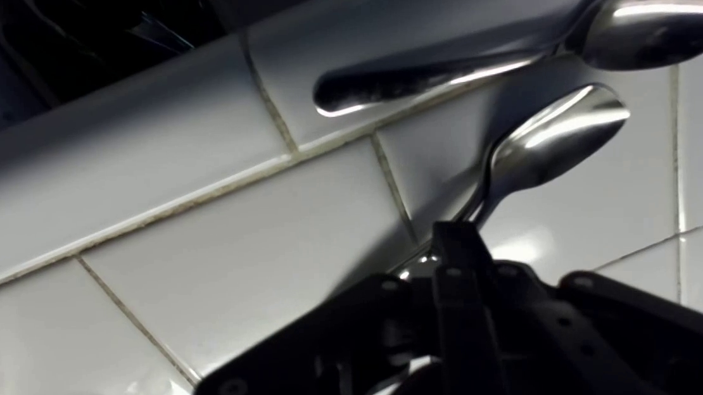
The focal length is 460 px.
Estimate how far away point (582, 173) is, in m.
0.187
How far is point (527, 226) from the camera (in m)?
0.194
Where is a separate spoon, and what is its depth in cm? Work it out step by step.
Pixel: (565, 133)
Endpoints: (469, 199), (617, 97)
Apparent span = √((617 − 469)² + (199 − 97)²) = 180 px
Real span ≈ 6.4 cm
Distance = focal length × real span / apparent span = 460 × 6.4 / 180 = 16.4 cm
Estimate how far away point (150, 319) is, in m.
0.182
